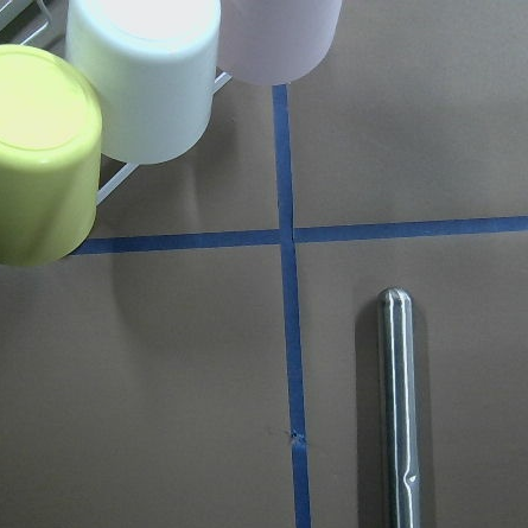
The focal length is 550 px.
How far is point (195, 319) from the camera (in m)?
0.361
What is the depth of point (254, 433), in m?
0.362
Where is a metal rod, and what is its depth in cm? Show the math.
Position in the image: (398, 367)
Opposite edges: (384, 429), (417, 428)
Size in pixels = sqrt((417 - 384)**2 + (429 - 428)**2) = 33 px
Real size ~ 2.1 cm
Distance from the camera = focal length * real size / size in pixels = 550 * 2.1 / 33 = 35.0 cm
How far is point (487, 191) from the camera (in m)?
0.365
